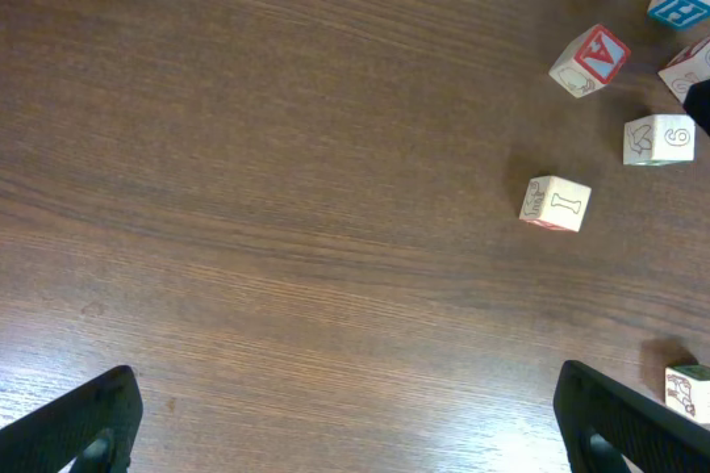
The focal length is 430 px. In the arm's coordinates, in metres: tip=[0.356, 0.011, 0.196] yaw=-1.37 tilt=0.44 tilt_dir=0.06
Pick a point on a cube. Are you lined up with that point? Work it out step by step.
Cube: pixel (701, 389)
Going straight down, the gripper lands at: (329, 279)
Offset right in the image ≈ 0.261 m
Offset up in the image ≈ -0.075 m
Image right, in the arm's axes = (cos(yaw), sin(yaw)) = (cos(-1.37), sin(-1.37)) = (0.199, -0.980)
Image up, in the arm's axes = (-sin(yaw), cos(yaw)) = (0.980, 0.199)
Move = offset right × image right + offset up × image up = 0.261 × (0.199, -0.980) + (-0.075) × (0.980, 0.199) = (-0.022, -0.271) m
Target = tip + move = (0.356, 0.011) + (-0.022, -0.271) = (0.334, -0.260) m
Length of the move = √((-0.022)² + (-0.271)²) = 0.272 m
Lined up (within 0.02 m)? 0.272 ≥ 0.02, so no
